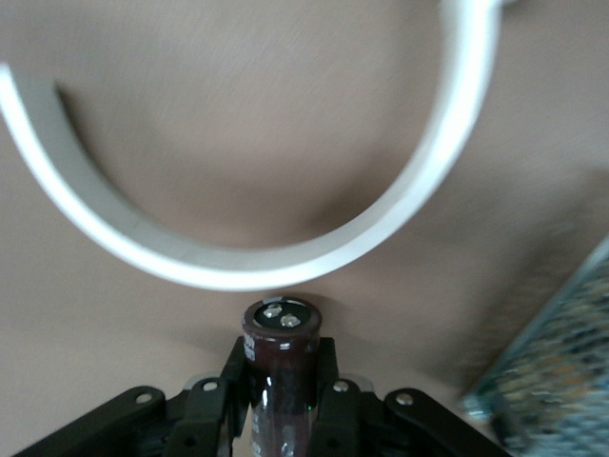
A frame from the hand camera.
Tell me how far into the scene the white curved strip located at column 238, row 267 sits, measured from the camera.
132 millimetres
In this image, is the electrolytic capacitor located at column 281, row 329 over 60 millimetres away from the camera? Answer yes or no.
yes
Is it the case that the spot at column 233, row 412 lies farther from the camera than the spot at column 412, row 384? Answer yes or no.
no
Along the viewing direction, how far away is the spot at column 176, row 270?
128 millimetres
Which one's nearer, the spot at column 454, row 220 or the spot at column 329, row 438?
the spot at column 329, row 438
